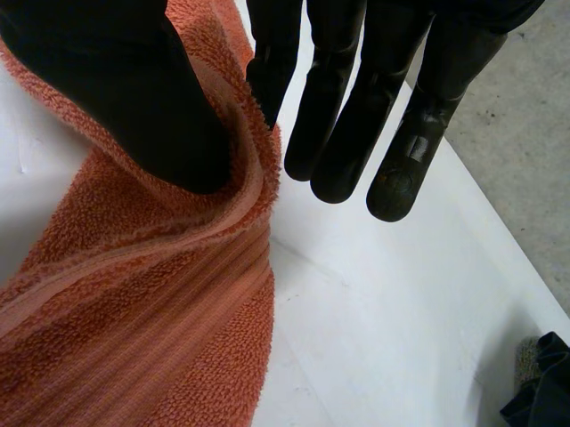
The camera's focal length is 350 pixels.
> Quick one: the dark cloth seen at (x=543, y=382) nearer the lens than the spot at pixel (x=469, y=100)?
Yes.
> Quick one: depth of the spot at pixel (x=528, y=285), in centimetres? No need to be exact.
51 centimetres.
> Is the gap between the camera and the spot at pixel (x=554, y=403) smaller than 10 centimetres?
No.
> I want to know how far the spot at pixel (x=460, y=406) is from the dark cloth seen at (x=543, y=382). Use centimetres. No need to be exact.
6 centimetres.
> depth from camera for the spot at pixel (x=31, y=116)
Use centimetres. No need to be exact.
16 centimetres.
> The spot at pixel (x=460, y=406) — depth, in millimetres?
257 millimetres.
